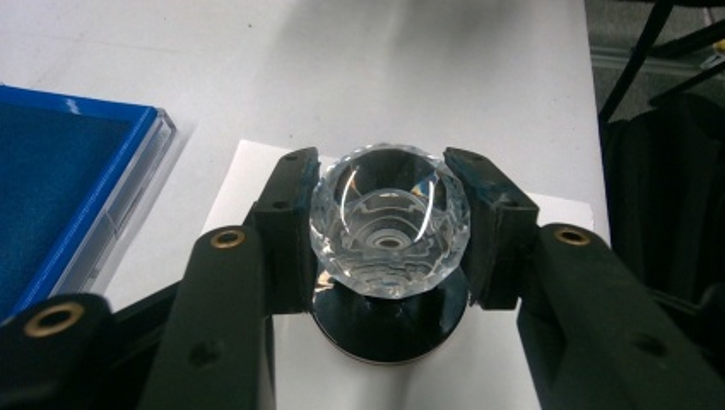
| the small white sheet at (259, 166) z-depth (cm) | 16.0 |
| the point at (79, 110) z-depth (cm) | 16.0 |
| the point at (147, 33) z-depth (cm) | 20.5 |
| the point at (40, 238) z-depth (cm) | 13.1 |
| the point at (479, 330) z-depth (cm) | 12.5 |
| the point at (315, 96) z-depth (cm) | 17.8 |
